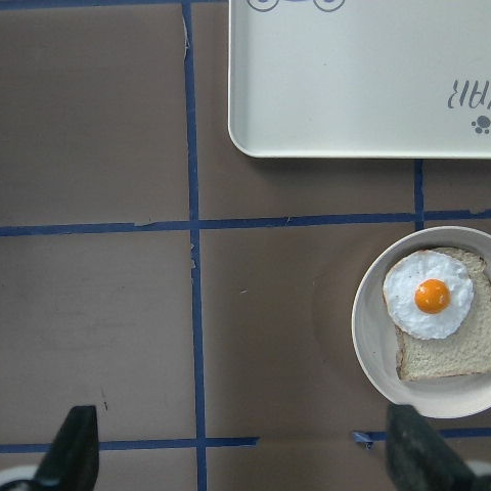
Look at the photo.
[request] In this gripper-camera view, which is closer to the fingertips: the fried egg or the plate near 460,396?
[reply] the fried egg
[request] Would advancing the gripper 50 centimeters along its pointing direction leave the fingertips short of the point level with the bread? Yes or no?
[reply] no
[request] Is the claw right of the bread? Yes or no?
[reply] no
